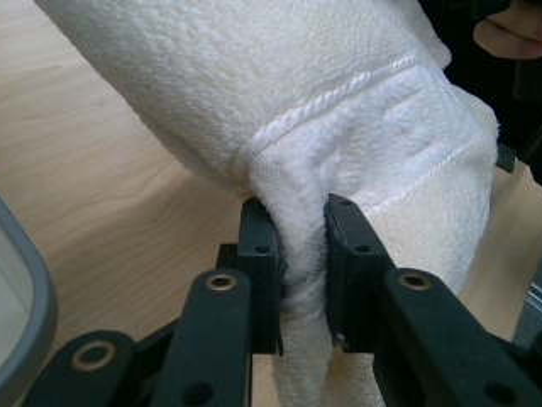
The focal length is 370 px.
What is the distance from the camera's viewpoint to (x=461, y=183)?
0.129 metres

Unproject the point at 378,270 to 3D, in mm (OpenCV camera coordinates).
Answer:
(22, 14, 77)

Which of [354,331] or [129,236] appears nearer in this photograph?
[354,331]

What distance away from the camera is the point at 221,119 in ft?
0.285

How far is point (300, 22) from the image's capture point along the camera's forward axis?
94mm

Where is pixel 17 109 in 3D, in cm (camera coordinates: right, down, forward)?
(-19.6, -7.3, 27.6)

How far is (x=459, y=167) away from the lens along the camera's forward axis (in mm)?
130

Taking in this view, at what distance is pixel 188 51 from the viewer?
0.273 feet

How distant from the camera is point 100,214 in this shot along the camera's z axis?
0.780 ft

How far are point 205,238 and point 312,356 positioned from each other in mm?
164

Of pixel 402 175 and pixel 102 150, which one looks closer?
pixel 402 175

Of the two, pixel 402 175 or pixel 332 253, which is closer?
pixel 332 253

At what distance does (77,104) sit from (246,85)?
0.867 ft

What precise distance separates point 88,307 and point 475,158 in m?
0.201

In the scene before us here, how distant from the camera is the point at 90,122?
28.7cm

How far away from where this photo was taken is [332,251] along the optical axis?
8.8cm

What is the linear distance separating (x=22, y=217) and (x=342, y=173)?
212 mm
